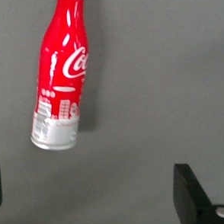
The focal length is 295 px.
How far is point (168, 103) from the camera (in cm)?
36.1
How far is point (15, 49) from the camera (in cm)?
34.9
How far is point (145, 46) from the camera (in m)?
0.347
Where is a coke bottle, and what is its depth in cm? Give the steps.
Pixel: (62, 72)
Endpoints: (39, 60), (86, 65)
Apparent size = sqrt((86 - 39)**2 + (65 - 60)**2) = 47 px
Actual size ~ 4.9 cm
Depth = focal length * actual size / apparent size = 295 * 4.9 / 47 = 30.8 cm
